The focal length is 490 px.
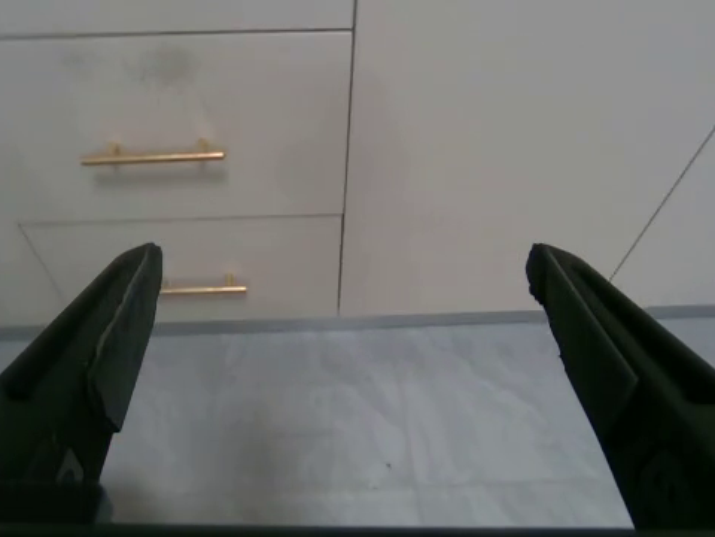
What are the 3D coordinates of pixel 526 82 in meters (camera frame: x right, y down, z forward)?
(0.171, -0.189, 0.512)

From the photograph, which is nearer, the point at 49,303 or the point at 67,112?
the point at 67,112

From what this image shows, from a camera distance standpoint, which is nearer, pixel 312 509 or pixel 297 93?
pixel 297 93

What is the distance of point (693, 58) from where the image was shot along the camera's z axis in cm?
51.4

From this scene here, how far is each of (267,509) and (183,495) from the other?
0.429 feet

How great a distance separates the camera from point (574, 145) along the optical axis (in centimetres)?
58.1

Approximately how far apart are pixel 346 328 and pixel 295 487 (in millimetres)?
289

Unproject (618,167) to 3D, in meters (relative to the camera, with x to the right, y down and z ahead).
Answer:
(0.313, -0.122, 0.615)

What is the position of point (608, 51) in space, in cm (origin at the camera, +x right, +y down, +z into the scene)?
(24.3, -21.2, 49.6)

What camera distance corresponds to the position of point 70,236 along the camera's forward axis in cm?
60.8

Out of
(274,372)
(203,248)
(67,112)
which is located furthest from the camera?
(274,372)

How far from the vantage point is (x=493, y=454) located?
0.80 meters

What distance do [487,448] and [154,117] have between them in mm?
688

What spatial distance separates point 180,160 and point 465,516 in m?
0.64

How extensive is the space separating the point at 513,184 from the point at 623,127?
12.8 centimetres

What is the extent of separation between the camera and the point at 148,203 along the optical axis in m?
0.58

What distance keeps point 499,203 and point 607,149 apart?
5.18 inches

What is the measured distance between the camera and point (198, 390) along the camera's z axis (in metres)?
0.82

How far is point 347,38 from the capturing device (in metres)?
0.45

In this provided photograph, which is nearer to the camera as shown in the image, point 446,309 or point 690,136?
point 690,136

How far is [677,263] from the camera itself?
0.78 m

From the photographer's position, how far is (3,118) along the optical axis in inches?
18.38

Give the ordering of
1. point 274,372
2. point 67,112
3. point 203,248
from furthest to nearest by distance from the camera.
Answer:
point 274,372, point 203,248, point 67,112
